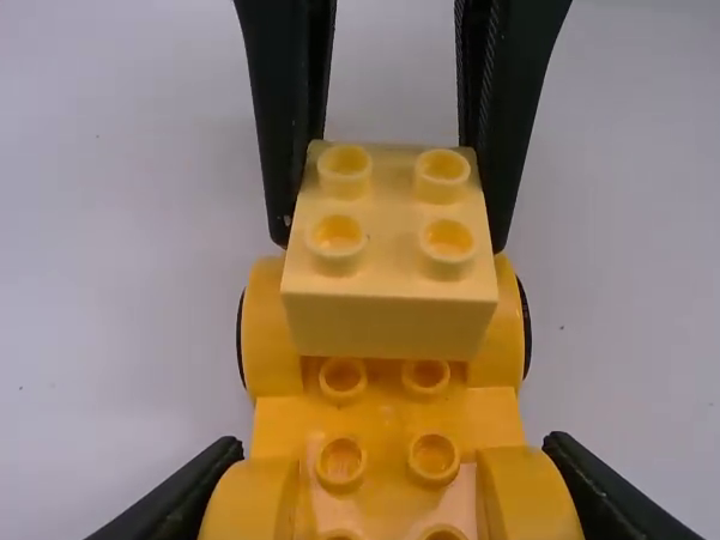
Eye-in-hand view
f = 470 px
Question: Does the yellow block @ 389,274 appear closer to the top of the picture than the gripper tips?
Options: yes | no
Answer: yes

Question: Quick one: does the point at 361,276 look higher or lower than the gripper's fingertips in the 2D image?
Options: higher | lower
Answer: higher

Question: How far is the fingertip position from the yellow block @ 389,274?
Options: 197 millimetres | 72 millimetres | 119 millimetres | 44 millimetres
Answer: 44 millimetres

